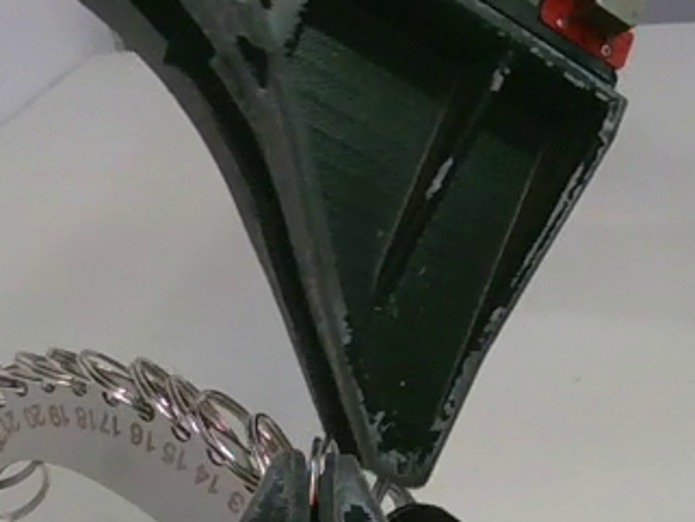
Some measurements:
### Quick one: how much further out is pixel (182, 196) than pixel (302, 224)? [centimetres] Reply in plain English.
How much farther pixel (182, 196) is than pixel (302, 224) from the camera: 46.9 centimeters.

### Quick one: how much further out is pixel (473, 479) than pixel (570, 167)? [centimetres] Reply in plain English.
How much farther pixel (473, 479) is than pixel (570, 167) from the camera: 19.7 centimeters.

### Quick one: how much further out is pixel (219, 222) than pixel (306, 44)? [centimetres] Reply in plain English.
How much farther pixel (219, 222) is than pixel (306, 44) from the camera: 43.2 centimeters.

### Distance of pixel (384, 50) from the lens? [centimetres] Reply in plain English.
Relative to the camera, pixel (384, 50) sits at a depth of 16.8 centimeters.

### Now find how far pixel (384, 50) is from pixel (302, 224). [centimetres] Reply in plain English.
The real-world distance between pixel (302, 224) and pixel (384, 50) is approximately 3.4 centimeters.

